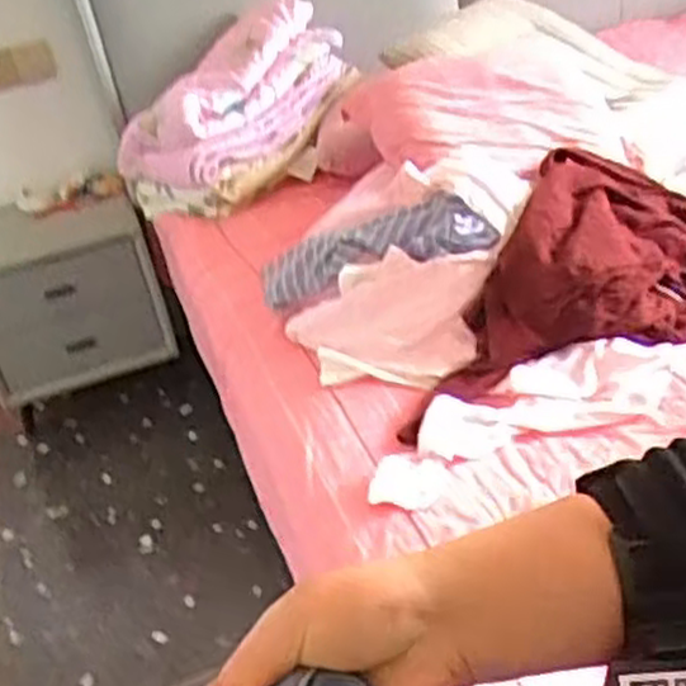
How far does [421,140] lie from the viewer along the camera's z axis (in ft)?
5.078

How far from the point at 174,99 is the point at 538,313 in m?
0.907

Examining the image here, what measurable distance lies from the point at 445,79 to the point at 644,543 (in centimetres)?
135.8

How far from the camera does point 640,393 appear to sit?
114.8 centimetres

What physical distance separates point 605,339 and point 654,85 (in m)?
0.873

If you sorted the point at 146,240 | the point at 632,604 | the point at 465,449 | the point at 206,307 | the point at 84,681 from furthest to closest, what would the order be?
the point at 146,240
the point at 206,307
the point at 84,681
the point at 465,449
the point at 632,604

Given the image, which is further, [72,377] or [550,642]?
[72,377]

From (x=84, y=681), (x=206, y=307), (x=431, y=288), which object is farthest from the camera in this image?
(x=206, y=307)

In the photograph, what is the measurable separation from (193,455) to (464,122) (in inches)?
36.72

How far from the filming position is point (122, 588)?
1755mm

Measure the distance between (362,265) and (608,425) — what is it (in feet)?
1.409

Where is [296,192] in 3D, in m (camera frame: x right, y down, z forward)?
(-0.087, -0.282, 1.776)

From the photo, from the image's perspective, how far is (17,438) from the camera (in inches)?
84.40

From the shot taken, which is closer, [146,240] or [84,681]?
[84,681]

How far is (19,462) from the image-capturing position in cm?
208.6

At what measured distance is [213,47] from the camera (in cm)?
196.5

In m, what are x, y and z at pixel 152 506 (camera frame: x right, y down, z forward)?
(-0.386, 0.332, 1.906)

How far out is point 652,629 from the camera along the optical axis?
374 millimetres

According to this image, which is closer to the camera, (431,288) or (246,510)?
(431,288)

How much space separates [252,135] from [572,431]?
93.2 cm

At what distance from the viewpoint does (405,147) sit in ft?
5.117

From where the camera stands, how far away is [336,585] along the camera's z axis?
15.25 inches

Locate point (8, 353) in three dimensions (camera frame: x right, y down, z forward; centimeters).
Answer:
(-74.1, 2.3, 210.4)
